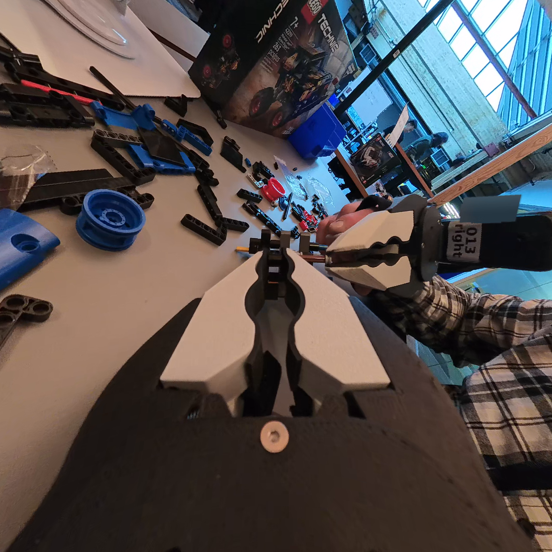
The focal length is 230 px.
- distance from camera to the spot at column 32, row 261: 10.7 centimeters.
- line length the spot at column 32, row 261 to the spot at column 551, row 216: 31.4 centimeters.
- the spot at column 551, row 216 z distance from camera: 16.3 centimeters.
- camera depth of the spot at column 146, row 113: 20.3 centimeters.
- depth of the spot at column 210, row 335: 7.8 centimeters.
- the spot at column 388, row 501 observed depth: 4.1 centimeters.
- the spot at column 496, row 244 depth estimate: 19.5 centimeters.
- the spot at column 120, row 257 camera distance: 14.3 centimeters.
